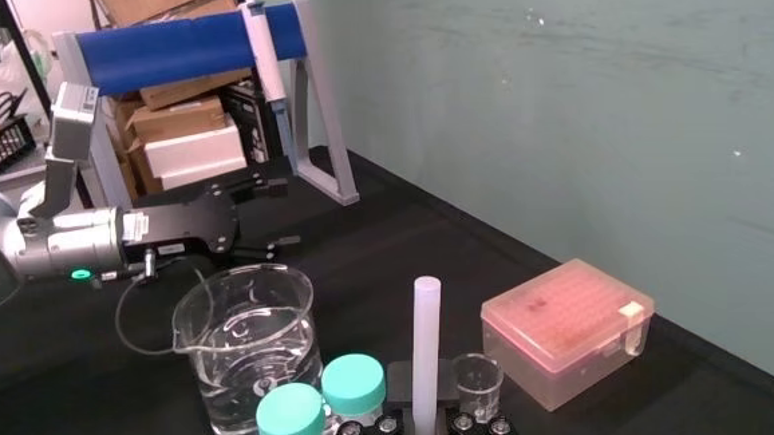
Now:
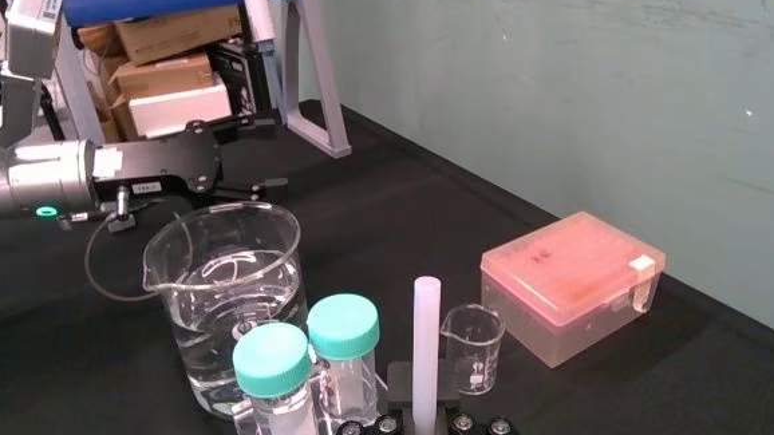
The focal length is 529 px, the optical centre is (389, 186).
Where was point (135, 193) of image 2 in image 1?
[161, 254]
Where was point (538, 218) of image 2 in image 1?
[540, 262]
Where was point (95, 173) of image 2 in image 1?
[125, 237]
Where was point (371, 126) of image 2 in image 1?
[377, 171]
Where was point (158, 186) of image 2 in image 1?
[182, 247]
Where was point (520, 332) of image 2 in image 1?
[518, 377]
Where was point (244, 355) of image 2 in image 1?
[266, 414]
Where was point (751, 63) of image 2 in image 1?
[736, 107]
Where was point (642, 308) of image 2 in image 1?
[634, 351]
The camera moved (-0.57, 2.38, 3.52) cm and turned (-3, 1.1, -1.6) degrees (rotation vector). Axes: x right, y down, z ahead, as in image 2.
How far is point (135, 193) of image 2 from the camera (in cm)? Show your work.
Match in image 1: (161, 254)
Lens distortion: small
With the camera's turn undone = (161, 254) rotated by (3, -1.1, 1.6) degrees = (149, 220)
Shift in y = 220 - 193 = 27 px
Pixels from centre = 220 - 186 = 34 px
Depth = (focal length * move down - pixels from centre * move ahead) / shift = (529 * 2.38 - 34 * 3.52) / 27 = (1259.02 - 119.68) / 27 = 1139.34 / 27 = 42.2 cm
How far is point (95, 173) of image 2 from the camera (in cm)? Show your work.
Match in image 1: (125, 237)
Lens distortion: small
With the camera's turn undone = (125, 237) rotated by (3, -1.1, 1.6) degrees = (112, 202)
Shift in y = 202 - 173 = 29 px
Pixels from centre = 202 - 186 = 16 px
Depth = (focal length * move down - pixels from centre * move ahead) / shift = (529 * 2.38 - 16 * 3.52) / 29 = (1259.02 - 56.32) / 29 = 1202.7 / 29 = 41.5 cm
